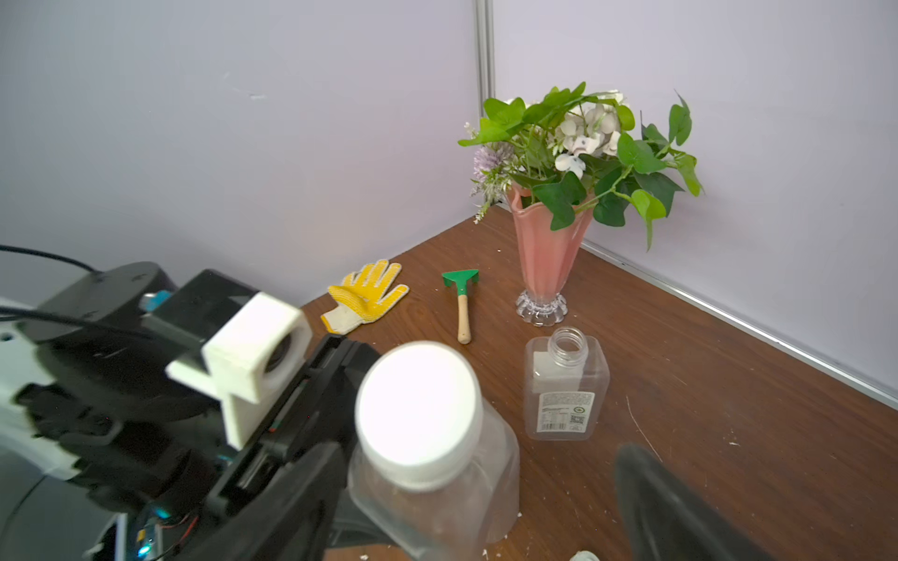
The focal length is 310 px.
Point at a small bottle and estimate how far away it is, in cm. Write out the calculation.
Location: (568, 377)
Edges: (525, 382), (608, 385)
Size in the image = sqrt((608 - 525)^2 + (385 - 382)^2) = 83 px
Actual size: about 9.1 cm
Distance = focal length * actual size / size in the image = 310 * 9.1 / 83 = 34.0 cm
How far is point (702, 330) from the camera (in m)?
0.53
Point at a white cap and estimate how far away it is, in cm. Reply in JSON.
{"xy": [419, 406], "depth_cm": 9.3}
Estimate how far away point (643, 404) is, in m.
0.45
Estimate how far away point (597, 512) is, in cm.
35.9
